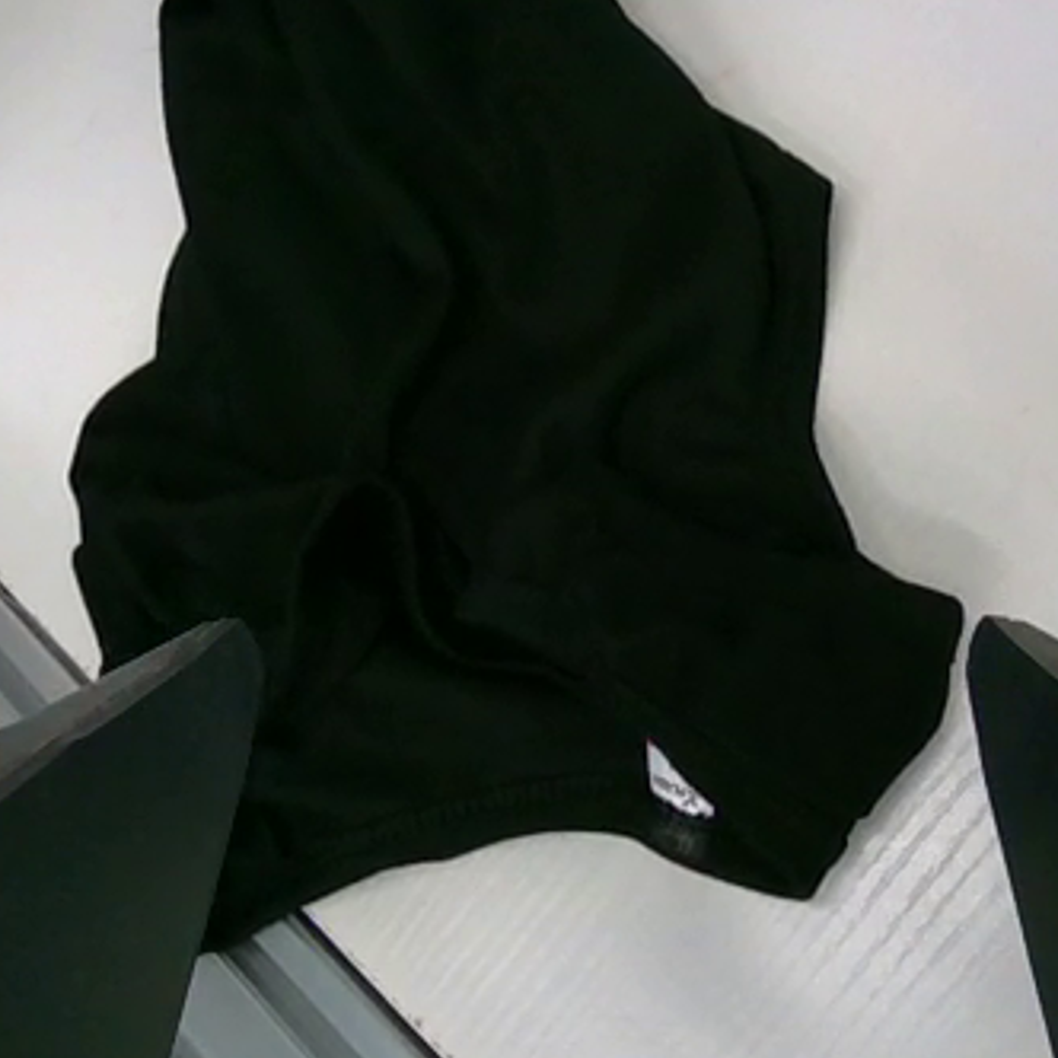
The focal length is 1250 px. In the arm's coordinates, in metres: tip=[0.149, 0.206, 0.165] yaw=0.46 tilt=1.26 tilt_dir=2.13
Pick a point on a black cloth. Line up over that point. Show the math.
Black cloth: pixel (463, 428)
Going straight down, the gripper lands at: (790, 798)
Error right in the picture: about -0.087 m
Error up in the picture: about 0.104 m
Picture right, in the arm's axes = (cos(yaw), sin(yaw)) = (cos(0.46), sin(0.46)) = (0.896, 0.444)
Picture up, in the arm's axes = (-sin(yaw), cos(yaw)) = (-0.444, 0.896)
Move = error right * picture right + error up * picture up = -0.087 * (0.896, 0.444) + 0.104 * (-0.444, 0.896) = (-0.124, 0.055) m
Goal = tip + move = (0.149, 0.206) + (-0.124, 0.055) = (0.025, 0.261) m
Distance to move = sqrt((-0.124)^2 + 0.055^2) = 0.136 m
Lined up already (within 0.02 m)? 0.136 >= 0.02, so no
